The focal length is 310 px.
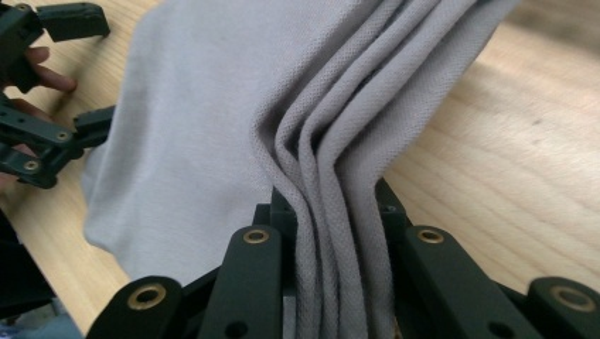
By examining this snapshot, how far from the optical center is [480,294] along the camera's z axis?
53 mm

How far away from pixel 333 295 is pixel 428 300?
24 mm

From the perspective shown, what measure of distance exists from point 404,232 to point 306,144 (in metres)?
0.03

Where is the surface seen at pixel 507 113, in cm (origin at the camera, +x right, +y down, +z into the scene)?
(8.5, -2.3, 12.5)

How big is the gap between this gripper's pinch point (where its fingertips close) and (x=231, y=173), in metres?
0.07

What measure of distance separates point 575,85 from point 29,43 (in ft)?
1.05

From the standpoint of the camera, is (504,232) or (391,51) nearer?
(391,51)

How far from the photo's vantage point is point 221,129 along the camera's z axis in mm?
170

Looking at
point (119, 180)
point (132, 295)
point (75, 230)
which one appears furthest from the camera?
point (75, 230)

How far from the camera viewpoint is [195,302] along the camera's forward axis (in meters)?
0.07

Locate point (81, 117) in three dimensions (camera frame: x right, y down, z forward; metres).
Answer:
(-0.133, -0.031, 0.186)

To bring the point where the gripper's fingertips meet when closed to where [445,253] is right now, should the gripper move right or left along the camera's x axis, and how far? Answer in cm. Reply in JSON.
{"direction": "right", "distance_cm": 2.3}

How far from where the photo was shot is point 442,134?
135 millimetres

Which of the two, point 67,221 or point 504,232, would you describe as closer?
point 504,232

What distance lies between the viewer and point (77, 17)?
0.22 m

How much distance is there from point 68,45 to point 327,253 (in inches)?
12.48

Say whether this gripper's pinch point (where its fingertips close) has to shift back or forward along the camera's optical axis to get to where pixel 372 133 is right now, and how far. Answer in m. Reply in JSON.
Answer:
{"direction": "back", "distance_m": 0.028}

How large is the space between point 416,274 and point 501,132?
3.64 inches

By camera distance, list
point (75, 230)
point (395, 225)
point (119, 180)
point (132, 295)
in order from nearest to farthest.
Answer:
1. point (132, 295)
2. point (395, 225)
3. point (119, 180)
4. point (75, 230)

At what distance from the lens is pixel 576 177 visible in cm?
11.4

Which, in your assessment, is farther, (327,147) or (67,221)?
(67,221)

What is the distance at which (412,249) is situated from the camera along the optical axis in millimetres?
68

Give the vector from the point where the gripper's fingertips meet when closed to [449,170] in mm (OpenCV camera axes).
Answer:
(56, -6, 20)

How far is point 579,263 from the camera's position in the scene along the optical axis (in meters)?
0.11

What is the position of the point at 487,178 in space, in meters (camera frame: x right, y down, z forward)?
(0.077, 0.004, 0.126)

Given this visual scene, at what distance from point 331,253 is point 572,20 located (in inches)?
5.20

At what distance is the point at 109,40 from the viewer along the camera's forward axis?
0.25 meters
